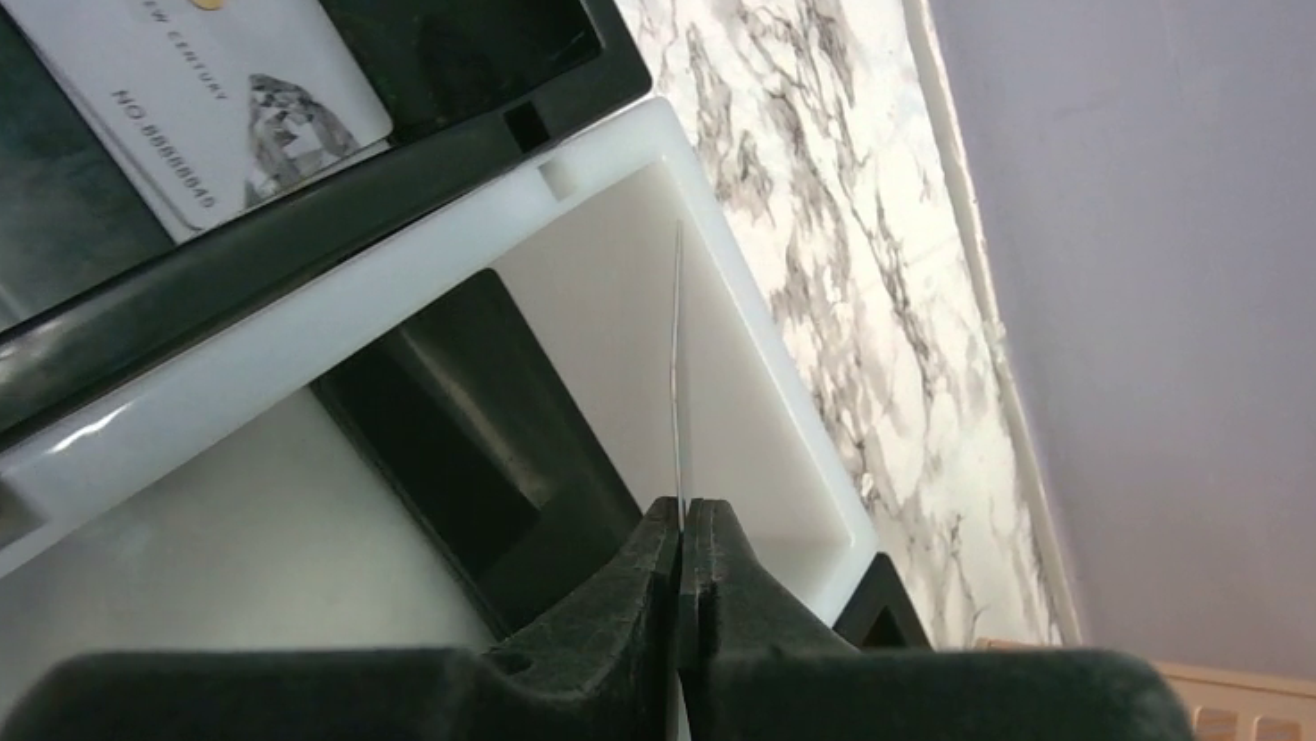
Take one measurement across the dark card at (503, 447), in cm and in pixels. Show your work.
Real size ≈ 5.2 cm
Edge pixels: (410, 510), (572, 402)
Size in pixels = √((572 - 410)² + (510 - 402)²) = 195 px
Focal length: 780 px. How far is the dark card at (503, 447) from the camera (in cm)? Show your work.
Depth = focal length · real size / size in pixels = 780 · 5.2 / 195 = 20.8 cm
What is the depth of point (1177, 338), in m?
0.40
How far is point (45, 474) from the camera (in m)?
0.08
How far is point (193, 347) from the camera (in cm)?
9.6
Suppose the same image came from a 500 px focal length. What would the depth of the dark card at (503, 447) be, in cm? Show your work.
Depth = focal length · real size / size in pixels = 500 · 5.2 / 195 = 13.3 cm
